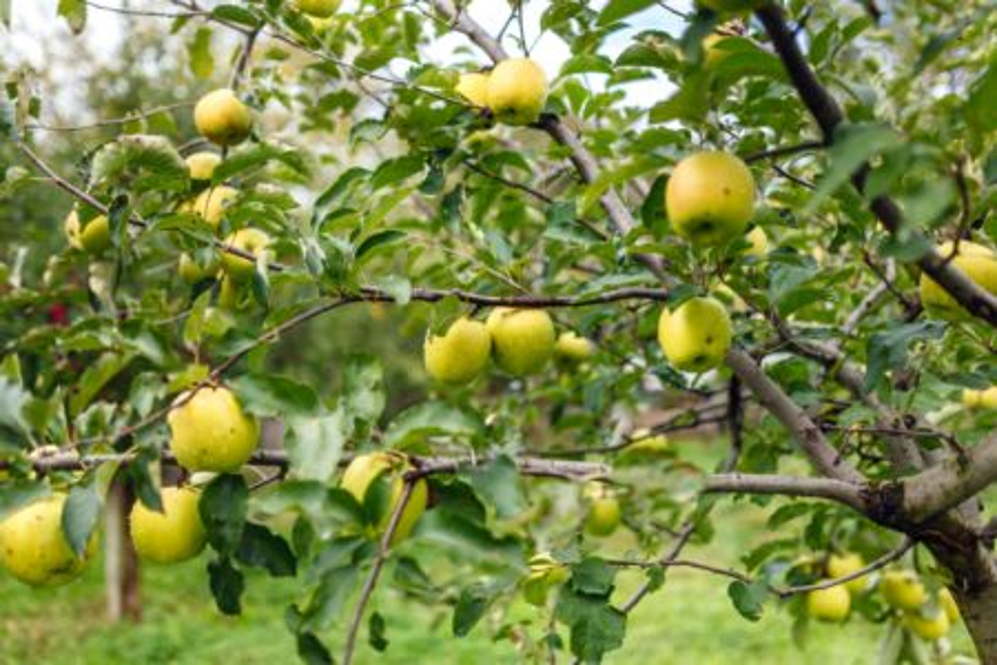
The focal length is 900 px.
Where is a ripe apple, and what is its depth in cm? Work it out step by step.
Location: (710, 198)
Edge pixels: (694, 240), (727, 154)
Span in pixels = sqrt((727 - 694)**2 + (240 - 154)**2) = 92 px
Real span ~ 7.3 cm
Distance = focal length * real span / span in pixels = 900 * 7.3 / 92 = 71.4 cm
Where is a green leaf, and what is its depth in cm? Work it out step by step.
Location: (435, 424)
Edge pixels: (384, 435), (479, 417)
Span in pixels = sqrt((479 - 384)**2 + (435 - 417)**2) = 97 px
Real span ~ 8.2 cm
Distance = focal length * real span / span in pixels = 900 * 8.2 / 97 = 76.1 cm
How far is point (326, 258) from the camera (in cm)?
88.4
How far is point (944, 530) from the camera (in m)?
0.97
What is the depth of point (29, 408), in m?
0.78
